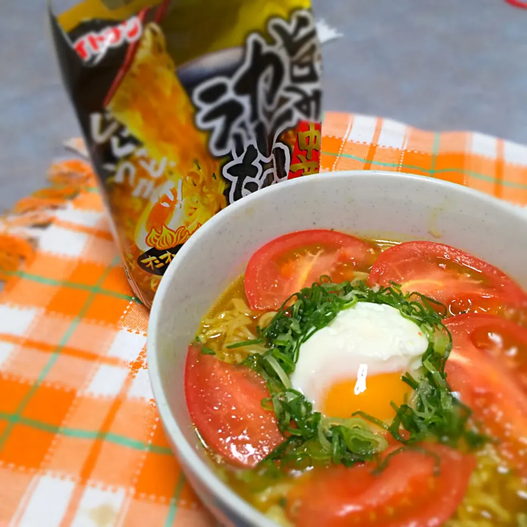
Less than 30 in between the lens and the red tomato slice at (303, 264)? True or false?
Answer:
True
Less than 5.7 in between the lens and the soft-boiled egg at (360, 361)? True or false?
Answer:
False
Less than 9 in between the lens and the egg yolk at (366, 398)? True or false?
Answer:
False
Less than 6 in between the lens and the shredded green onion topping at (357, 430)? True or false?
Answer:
False
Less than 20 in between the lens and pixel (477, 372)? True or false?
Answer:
True
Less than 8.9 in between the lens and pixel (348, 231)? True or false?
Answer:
False
